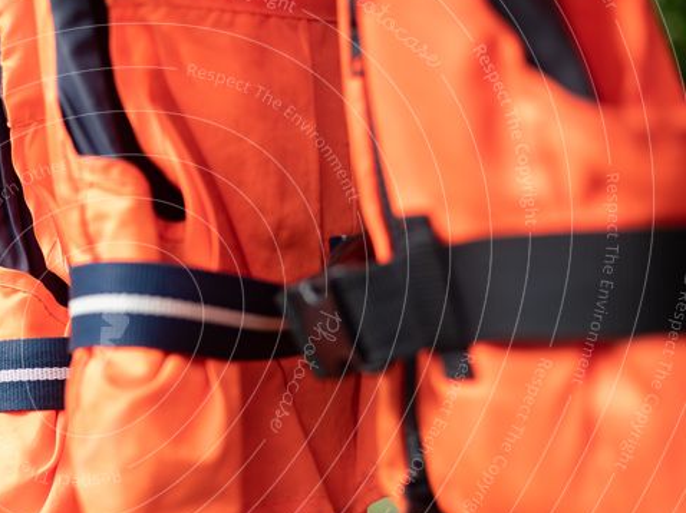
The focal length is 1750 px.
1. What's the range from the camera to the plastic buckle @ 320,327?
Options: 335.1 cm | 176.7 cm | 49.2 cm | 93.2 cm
93.2 cm
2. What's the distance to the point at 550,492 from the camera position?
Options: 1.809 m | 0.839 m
0.839 m
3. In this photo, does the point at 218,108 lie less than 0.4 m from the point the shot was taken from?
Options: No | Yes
No
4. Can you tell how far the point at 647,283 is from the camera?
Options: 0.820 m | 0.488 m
0.820 m
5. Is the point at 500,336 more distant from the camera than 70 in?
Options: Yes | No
No
